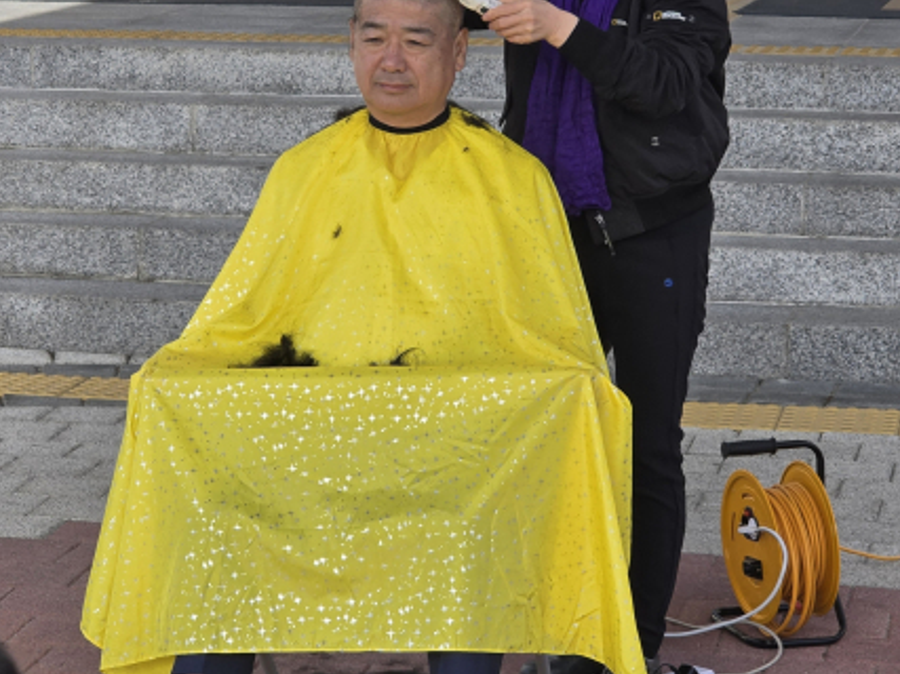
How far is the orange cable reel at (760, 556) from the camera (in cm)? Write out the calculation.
Edges: (789, 463), (788, 635)
Physical size ≈ 33.7 cm
Size in the image = √((789 - 788)² + (635 - 463)²) = 172 px
Focal length ≈ 1810 px
Distance = focal length × physical size / size in the image = 1810 × 33.7 / 172 = 354.6 cm
